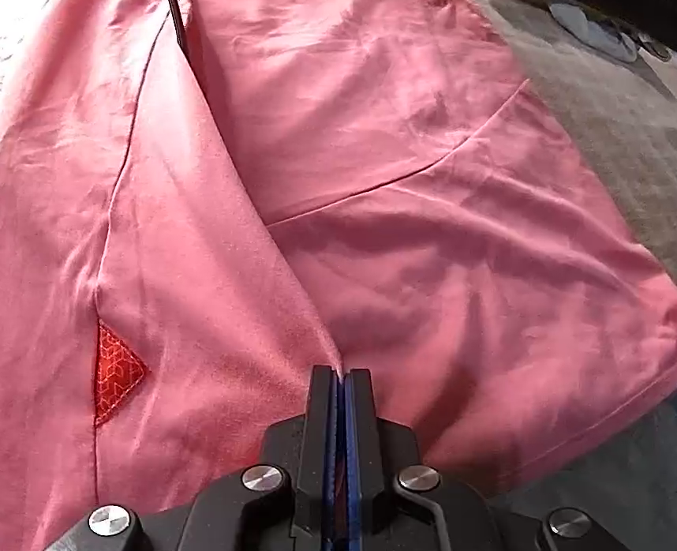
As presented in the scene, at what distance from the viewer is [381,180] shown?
0.200 meters

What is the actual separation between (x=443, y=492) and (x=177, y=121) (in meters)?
0.162

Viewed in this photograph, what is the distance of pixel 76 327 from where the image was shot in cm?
13.4

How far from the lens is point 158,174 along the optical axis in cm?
16.7

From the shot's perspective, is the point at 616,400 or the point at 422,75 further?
the point at 422,75

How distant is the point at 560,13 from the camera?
398 mm

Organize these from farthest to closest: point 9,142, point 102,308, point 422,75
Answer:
1. point 422,75
2. point 9,142
3. point 102,308

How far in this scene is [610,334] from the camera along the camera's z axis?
19.8cm

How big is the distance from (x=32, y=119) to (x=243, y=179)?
9.8 centimetres

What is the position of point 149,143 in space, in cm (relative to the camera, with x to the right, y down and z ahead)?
(-7.3, -5.1, 17.4)

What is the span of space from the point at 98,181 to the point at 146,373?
0.077 meters

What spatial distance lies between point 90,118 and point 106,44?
56mm

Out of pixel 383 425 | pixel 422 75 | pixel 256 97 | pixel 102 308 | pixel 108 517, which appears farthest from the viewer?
pixel 422 75

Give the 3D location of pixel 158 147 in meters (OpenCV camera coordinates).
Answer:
(-0.069, -0.049, 0.173)

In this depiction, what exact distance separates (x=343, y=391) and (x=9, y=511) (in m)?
0.102

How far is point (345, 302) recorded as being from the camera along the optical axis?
16.9 centimetres

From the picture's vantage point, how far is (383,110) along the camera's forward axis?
0.739ft

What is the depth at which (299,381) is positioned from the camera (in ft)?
0.442

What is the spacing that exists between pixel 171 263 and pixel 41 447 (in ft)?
0.232

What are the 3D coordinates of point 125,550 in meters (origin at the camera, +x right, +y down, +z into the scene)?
(-0.032, 0.041, 0.059)

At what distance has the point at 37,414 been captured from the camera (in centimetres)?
11.9

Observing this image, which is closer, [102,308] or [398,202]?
[102,308]

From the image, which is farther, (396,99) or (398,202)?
(396,99)
